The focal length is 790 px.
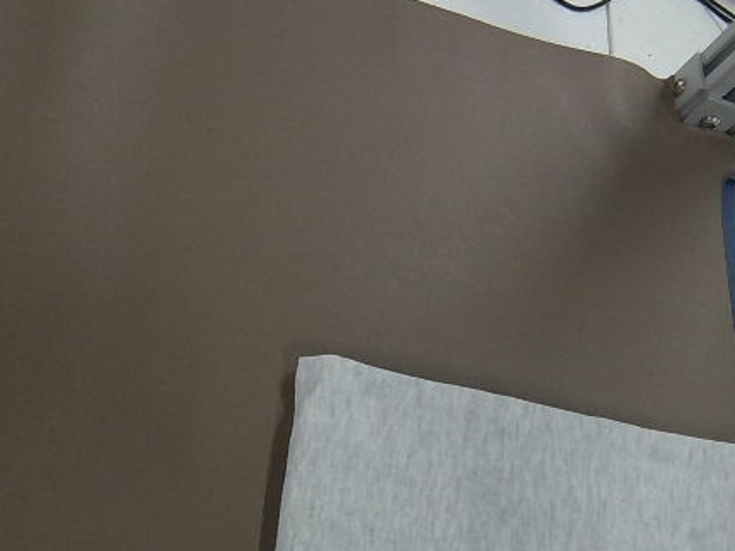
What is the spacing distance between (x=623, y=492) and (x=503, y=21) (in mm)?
387

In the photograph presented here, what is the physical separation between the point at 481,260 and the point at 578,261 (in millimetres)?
53

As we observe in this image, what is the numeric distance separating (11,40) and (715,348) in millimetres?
349

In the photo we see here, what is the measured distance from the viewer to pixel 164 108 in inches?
13.65

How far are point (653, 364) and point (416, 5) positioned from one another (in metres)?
0.219

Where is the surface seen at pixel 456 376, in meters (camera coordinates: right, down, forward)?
(0.038, 0.043, 0.336)

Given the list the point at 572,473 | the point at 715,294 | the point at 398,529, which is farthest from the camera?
the point at 715,294

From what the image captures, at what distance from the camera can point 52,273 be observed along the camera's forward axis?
29.9 cm

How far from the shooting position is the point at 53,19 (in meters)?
0.348

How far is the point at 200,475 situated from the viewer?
0.284 meters

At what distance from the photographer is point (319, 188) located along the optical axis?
0.354 meters

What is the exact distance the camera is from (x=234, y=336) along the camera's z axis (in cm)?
31.1

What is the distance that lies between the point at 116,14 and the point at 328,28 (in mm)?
100

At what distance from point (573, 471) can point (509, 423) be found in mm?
35

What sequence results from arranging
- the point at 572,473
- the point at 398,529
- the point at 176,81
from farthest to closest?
the point at 176,81 > the point at 572,473 > the point at 398,529

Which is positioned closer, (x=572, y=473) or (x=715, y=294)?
(x=572, y=473)

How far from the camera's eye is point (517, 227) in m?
0.380

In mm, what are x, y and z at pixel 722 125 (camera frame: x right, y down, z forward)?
(195, -82, 439)

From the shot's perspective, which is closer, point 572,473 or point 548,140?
point 572,473

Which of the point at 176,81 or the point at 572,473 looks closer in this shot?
the point at 572,473

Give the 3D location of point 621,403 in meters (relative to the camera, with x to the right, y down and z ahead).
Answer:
(0.115, 0.058, 0.356)

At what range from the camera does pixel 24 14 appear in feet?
1.129

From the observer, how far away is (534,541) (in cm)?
31.1
